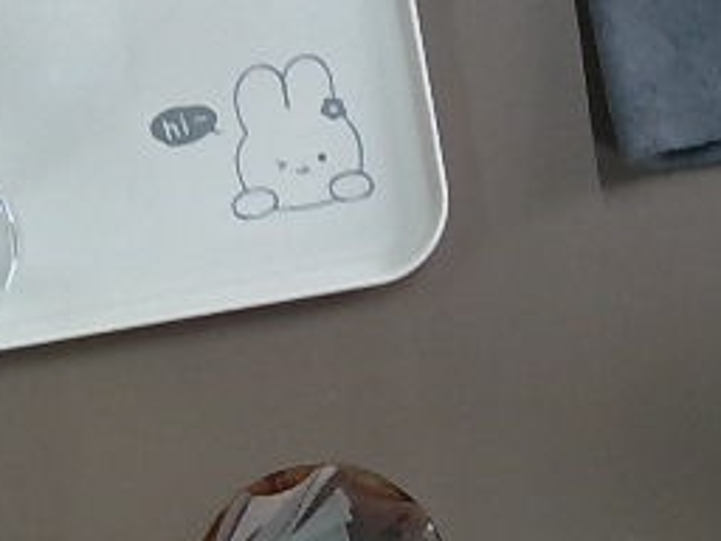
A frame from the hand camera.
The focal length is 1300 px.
[request] Roughly how far is the spot at <421, 249> from the spot at <716, 136> in the actual scene?
[reply] 12.7 cm
[request] What's the camera depth reading for the spot at <716, 136>?
[reply] 54.1 cm
[request] What's the depth of the spot at <178, 432> in this frame?
[reply] 55.0 cm
[request] does the spot at <111, 240> sit further than 110 cm away from the lens
True or false?
[reply] false
[request] I'm wondering how far the spot at <1, 424> is from the spot at <111, 240>.
[reply] 9.2 cm
